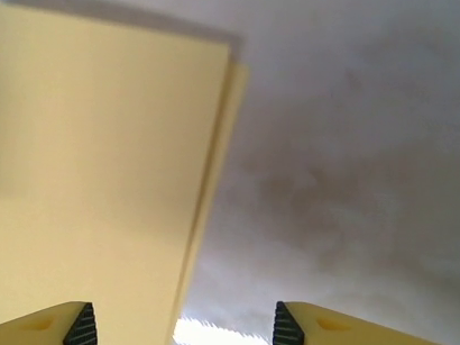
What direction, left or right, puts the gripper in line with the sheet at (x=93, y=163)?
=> left
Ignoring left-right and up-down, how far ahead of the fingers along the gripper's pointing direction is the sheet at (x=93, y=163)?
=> 6.4 centimetres
